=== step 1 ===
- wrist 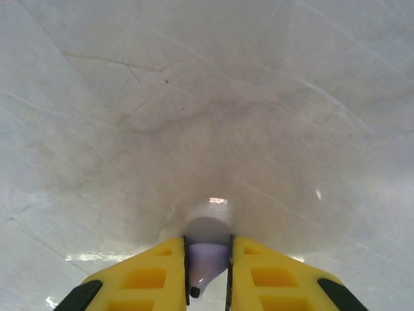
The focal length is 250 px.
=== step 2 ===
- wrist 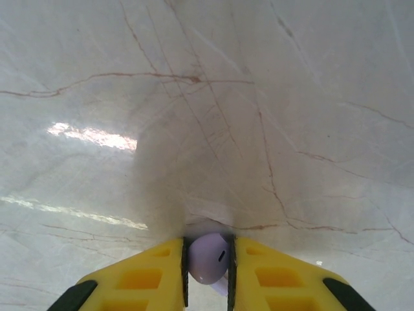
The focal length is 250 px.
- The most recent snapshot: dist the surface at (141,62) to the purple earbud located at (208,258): 6 centimetres
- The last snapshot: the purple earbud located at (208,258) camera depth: 8 centimetres
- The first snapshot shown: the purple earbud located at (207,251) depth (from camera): 8 centimetres
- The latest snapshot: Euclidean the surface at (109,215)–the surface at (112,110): 4 centimetres
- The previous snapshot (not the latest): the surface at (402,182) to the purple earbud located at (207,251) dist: 6 centimetres
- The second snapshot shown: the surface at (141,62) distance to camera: 6 centimetres
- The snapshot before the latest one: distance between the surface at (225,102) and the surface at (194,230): 5 centimetres
